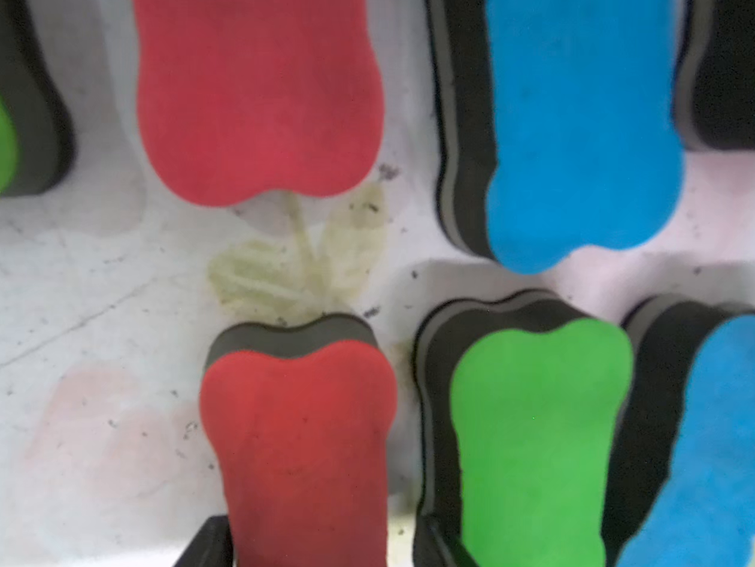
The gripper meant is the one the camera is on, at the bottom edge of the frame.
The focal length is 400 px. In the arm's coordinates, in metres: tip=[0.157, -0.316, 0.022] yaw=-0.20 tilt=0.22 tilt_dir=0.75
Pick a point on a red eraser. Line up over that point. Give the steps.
Red eraser: at (304, 476)
Spot straight below the gripper: (323, 538)
Error right in the image: about -0.004 m
Error up in the image: about 0.021 m
Image right, in the arm's axes = (cos(yaw), sin(yaw)) = (cos(-0.20), sin(-0.20)) = (0.980, -0.199)
Image up, in the arm's axes = (-sin(yaw), cos(yaw)) = (0.199, 0.980)
Move = error right * image right + error up * image up = -0.004 * (0.980, -0.199) + 0.021 * (0.199, 0.980) = (0.000, 0.021) m
New position = tip + move = (0.157, -0.316) + (0.000, 0.021) = (0.157, -0.295) m
Length of the move = sqrt(0.000^2 + 0.021^2) = 0.021 m
Lined up already (within 0.02 m)? 0.021 >= 0.02, so no
